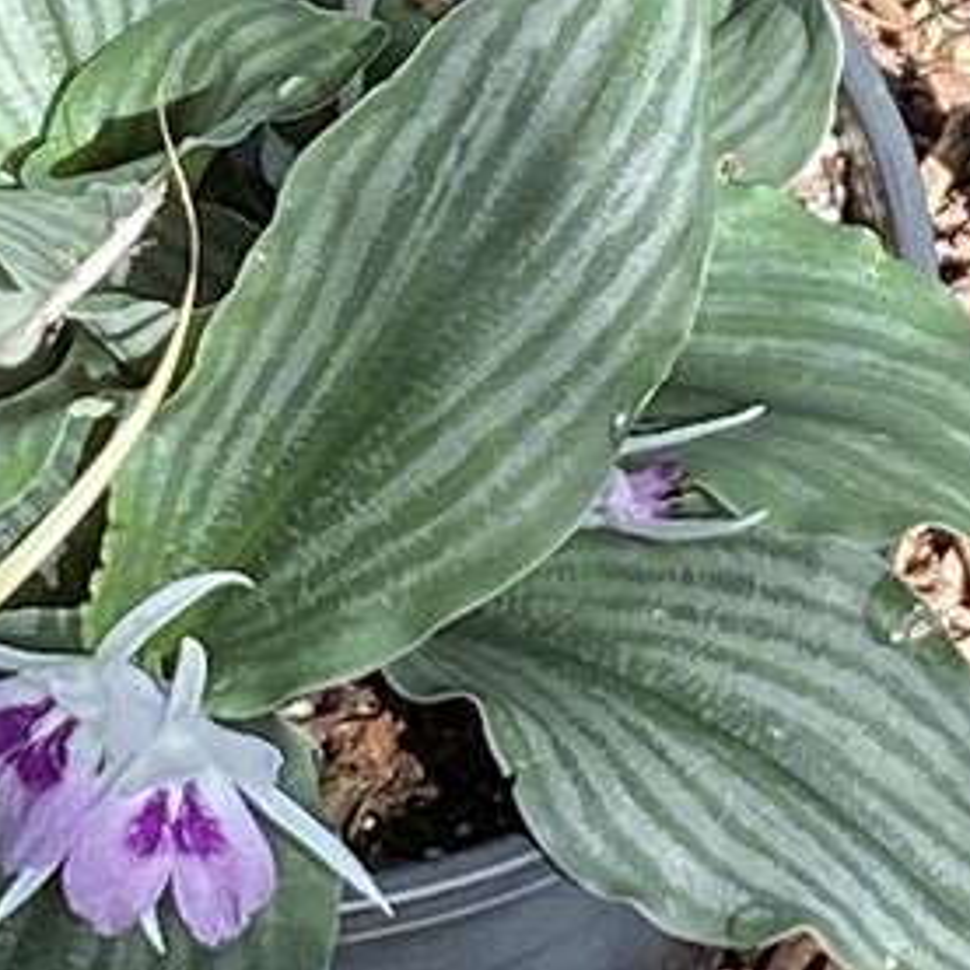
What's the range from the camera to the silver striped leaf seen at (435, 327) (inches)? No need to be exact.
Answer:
about 33in
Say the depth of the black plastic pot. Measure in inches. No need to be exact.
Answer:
about 34in
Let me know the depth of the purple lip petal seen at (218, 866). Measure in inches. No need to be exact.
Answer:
about 33in
